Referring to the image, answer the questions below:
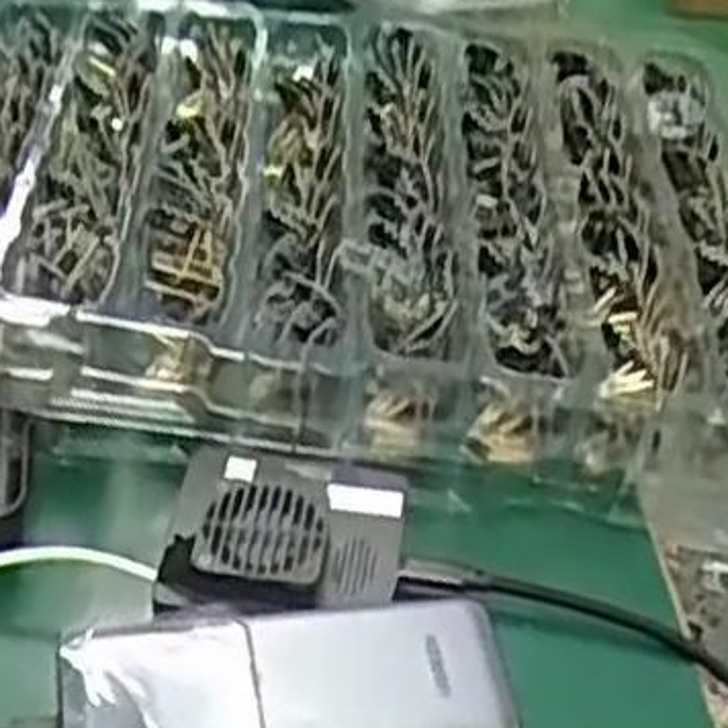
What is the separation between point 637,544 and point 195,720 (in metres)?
0.20

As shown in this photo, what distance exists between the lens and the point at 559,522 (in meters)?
0.51

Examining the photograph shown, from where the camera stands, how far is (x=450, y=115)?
0.62m

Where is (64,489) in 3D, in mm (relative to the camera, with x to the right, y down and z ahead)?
(-110, 46, 513)

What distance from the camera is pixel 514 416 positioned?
19.98 inches

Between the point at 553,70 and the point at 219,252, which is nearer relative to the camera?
the point at 219,252

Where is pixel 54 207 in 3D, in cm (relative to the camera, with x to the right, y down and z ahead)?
(-11.5, -5.8, 52.4)

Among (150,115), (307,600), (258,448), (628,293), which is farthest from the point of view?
(150,115)

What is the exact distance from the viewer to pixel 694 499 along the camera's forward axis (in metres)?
0.51

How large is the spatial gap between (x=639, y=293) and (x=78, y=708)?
279 millimetres

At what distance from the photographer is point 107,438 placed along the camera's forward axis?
1.578 ft

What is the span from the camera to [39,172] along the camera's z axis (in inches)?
21.11

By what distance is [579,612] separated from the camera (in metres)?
0.48

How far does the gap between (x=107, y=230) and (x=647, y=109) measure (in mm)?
251

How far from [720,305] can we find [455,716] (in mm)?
226

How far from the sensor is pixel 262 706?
0.39 metres

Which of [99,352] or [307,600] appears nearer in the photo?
[307,600]

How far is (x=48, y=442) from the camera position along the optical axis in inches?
19.10

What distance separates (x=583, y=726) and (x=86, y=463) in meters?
0.20

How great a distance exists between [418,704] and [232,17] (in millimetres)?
369

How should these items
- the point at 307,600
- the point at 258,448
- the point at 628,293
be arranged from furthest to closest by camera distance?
the point at 628,293
the point at 258,448
the point at 307,600

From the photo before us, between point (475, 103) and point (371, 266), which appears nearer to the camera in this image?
point (371, 266)

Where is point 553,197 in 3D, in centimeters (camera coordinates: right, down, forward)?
(7.9, -7.0, 60.8)
